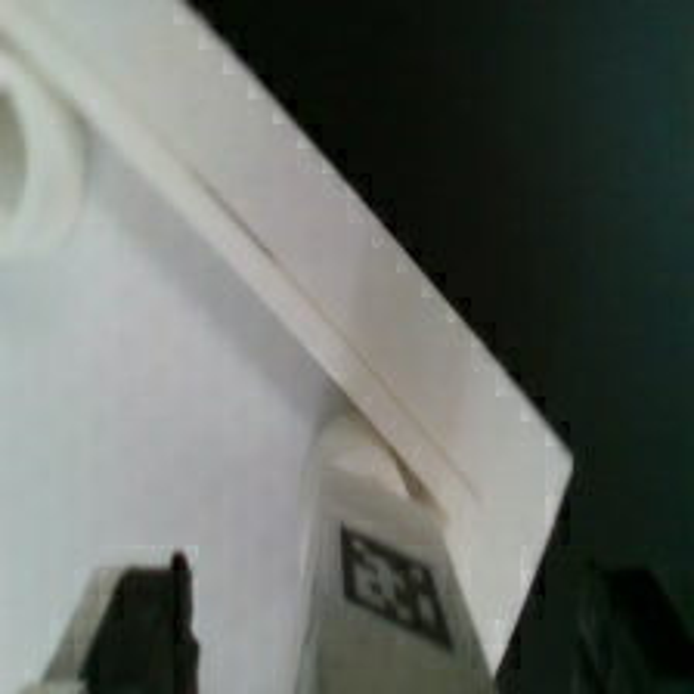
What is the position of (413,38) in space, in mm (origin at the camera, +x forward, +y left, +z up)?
(153, -19, 53)

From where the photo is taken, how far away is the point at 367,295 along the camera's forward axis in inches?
5.04

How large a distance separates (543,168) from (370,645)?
0.388 ft

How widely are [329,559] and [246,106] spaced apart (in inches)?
2.65

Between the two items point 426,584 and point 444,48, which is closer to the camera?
point 426,584

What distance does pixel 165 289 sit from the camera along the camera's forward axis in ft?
0.491

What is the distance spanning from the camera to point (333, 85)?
152mm

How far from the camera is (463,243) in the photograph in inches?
6.27

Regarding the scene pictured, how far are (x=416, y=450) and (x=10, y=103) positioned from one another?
108 mm

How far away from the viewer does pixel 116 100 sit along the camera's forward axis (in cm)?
12.0

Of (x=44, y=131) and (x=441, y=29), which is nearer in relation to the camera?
(x=44, y=131)

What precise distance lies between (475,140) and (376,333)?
0.183ft

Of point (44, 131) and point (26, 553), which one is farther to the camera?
point (26, 553)

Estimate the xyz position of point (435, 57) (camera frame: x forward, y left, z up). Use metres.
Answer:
(0.154, -0.026, 0.050)

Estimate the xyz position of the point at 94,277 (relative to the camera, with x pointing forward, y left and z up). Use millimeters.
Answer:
(147, 77, 11)

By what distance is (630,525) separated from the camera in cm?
17.2

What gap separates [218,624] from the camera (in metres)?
0.159

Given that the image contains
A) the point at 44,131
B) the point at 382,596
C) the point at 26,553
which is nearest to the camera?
the point at 382,596

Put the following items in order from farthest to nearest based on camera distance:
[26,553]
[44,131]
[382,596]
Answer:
[26,553] > [44,131] > [382,596]

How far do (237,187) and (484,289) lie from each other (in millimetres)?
83

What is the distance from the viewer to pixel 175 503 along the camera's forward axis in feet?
0.508

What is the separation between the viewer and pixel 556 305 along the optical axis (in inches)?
6.45

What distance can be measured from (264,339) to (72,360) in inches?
2.26
